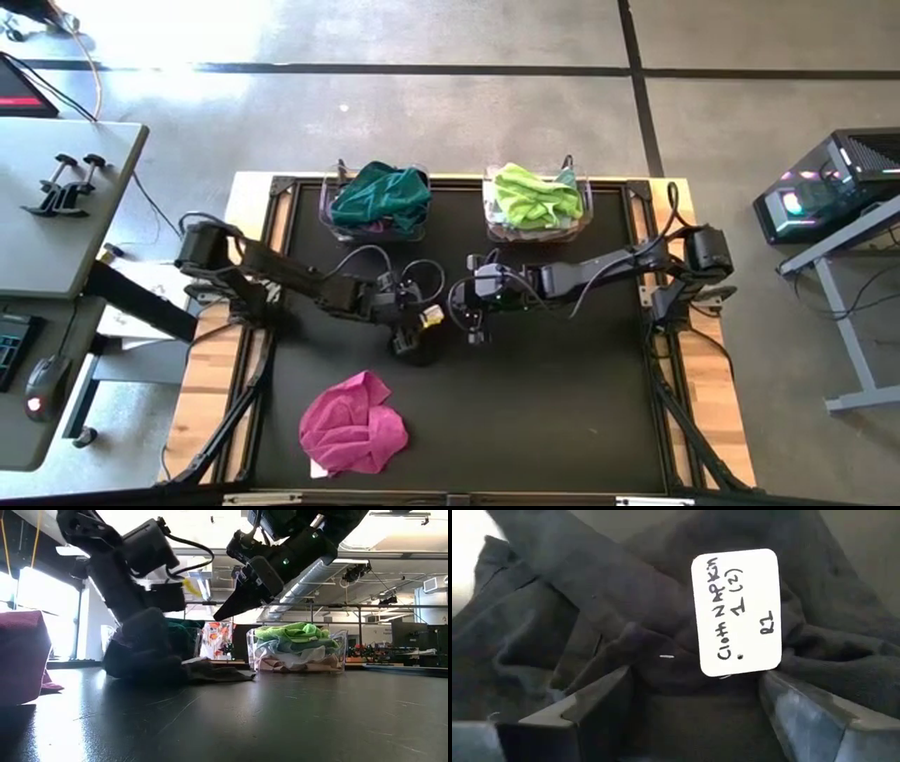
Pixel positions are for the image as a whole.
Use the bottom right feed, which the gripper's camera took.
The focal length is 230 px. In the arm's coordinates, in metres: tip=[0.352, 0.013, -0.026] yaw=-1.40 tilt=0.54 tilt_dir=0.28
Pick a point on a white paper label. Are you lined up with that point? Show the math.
White paper label: pixel (736, 613)
Going straight down, the gripper lands at: (698, 677)
Gap right in the picture ≈ 0.014 m
Gap up in the picture ≈ 0.023 m
Picture right, in the arm's axes = (cos(yaw), sin(yaw)) = (cos(-1.40), sin(-1.40)) = (0.170, -0.985)
Picture up, in the arm's axes = (-sin(yaw), cos(yaw)) = (0.985, 0.170)
Move = gap right × picture right + gap up × picture up = 0.014 × (0.170, -0.985) + 0.023 × (0.985, 0.170) = (0.025, -0.010) m
Target = tip + move = (0.352, 0.013) + (0.025, -0.010) = (0.377, 0.003) m
Distance to move = √(0.025² + (-0.010)²) = 0.027 m
Lined up (within 0.02 m)? 0.027 ≥ 0.02, so no
